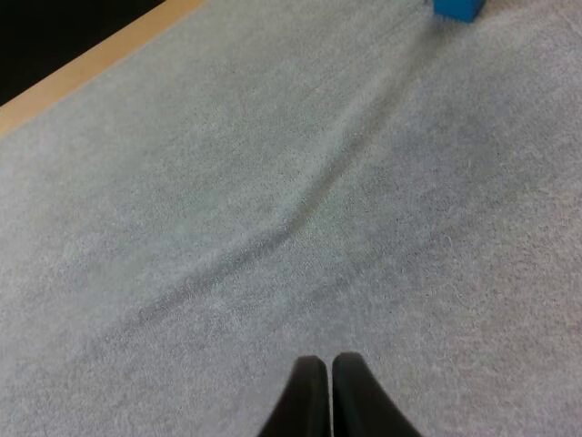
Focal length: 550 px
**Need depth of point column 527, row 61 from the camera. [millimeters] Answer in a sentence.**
It's 488mm away.

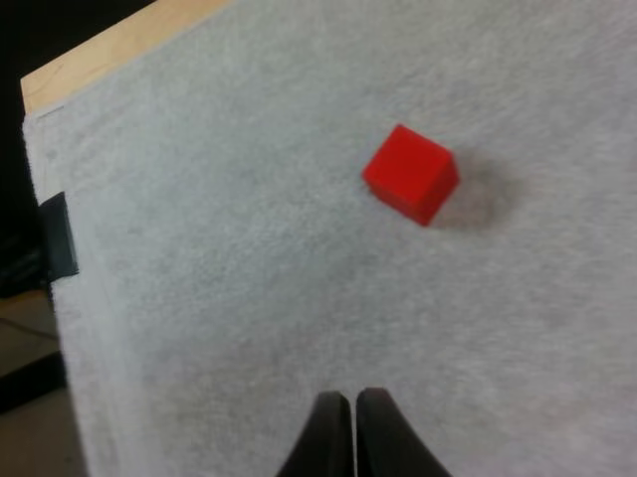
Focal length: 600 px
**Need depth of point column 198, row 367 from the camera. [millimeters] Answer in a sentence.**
It's 392mm away.

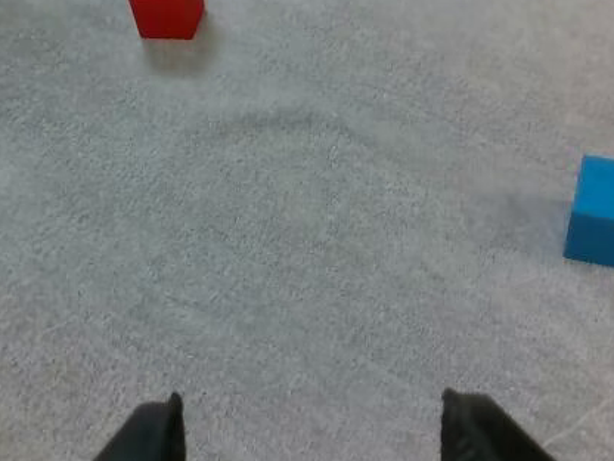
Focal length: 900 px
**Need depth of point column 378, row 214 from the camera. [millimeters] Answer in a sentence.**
It's 515mm away.

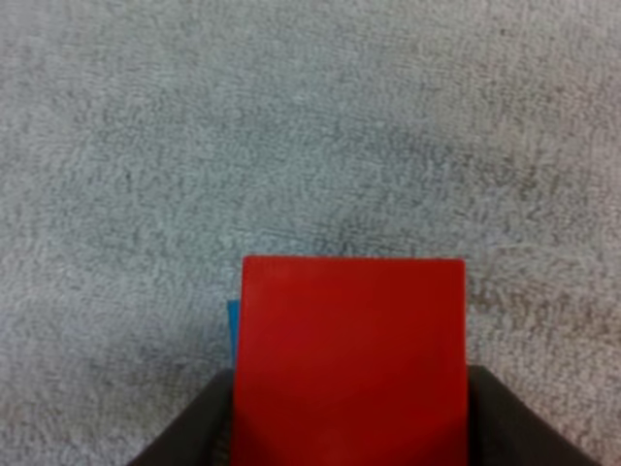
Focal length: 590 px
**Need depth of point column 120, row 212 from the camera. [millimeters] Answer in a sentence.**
It's 186mm away.

